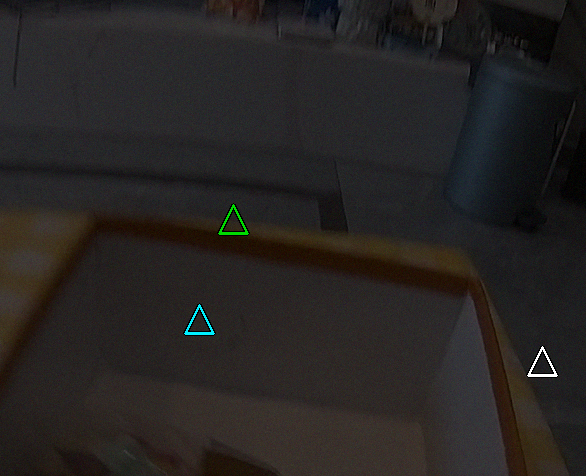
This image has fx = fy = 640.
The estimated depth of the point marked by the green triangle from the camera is one hundred thirty-eight centimetres.
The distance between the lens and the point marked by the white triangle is one hundred thirteen centimetres.
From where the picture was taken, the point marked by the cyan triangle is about thirty-six centimetres away.
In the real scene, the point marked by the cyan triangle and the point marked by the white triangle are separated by ninety-four centimetres, point to point.
